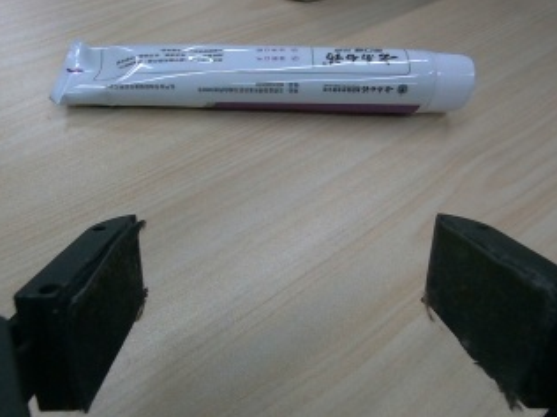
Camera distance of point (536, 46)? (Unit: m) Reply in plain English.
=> 0.263 meters or so.
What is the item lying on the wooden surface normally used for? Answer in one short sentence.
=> It holds toothpaste, which is used for brushing teeth.
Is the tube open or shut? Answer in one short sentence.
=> The tube is shut.
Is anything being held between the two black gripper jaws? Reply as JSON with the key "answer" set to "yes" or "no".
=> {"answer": "no"}
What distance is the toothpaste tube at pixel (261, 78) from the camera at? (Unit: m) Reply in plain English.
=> Roughly 0.176 meters from the viewpoint.
